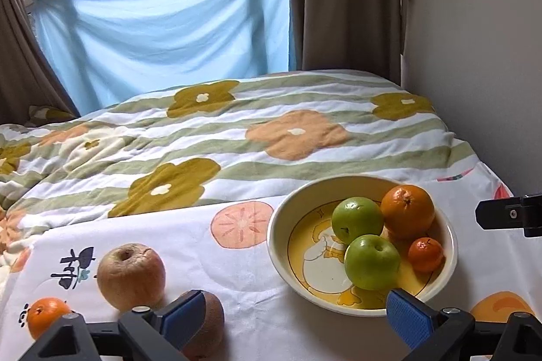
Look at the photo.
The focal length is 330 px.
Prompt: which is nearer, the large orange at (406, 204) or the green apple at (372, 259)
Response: the green apple

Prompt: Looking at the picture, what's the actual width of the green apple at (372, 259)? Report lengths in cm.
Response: 5.1 cm

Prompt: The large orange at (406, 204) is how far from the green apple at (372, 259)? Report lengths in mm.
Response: 84 mm

